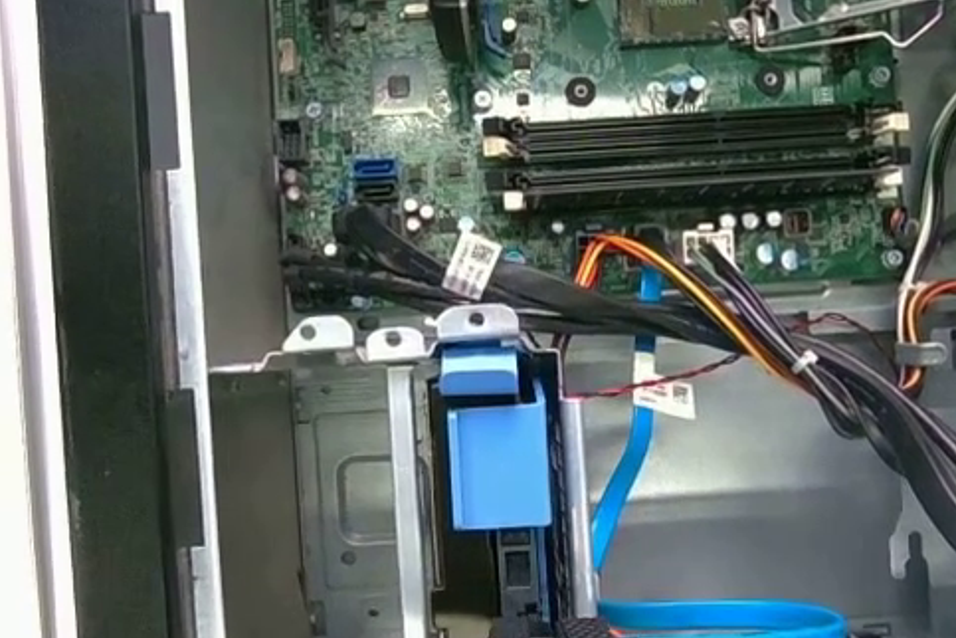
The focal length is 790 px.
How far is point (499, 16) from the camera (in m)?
0.31
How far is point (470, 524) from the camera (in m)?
0.17
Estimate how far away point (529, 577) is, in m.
0.17
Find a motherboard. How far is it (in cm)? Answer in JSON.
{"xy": [519, 58], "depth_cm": 30.8}
